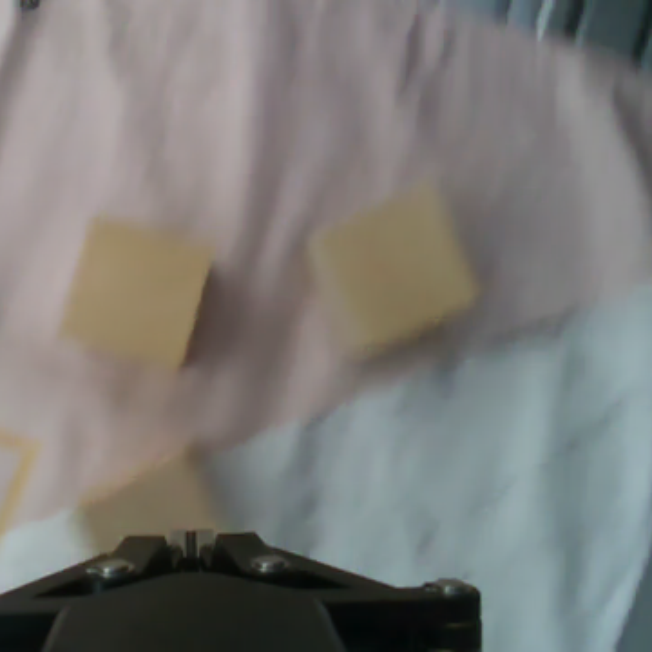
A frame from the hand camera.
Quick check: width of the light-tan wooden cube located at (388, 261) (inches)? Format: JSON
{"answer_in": 2.6}
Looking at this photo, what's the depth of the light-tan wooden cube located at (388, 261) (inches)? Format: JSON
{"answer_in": 15.1}
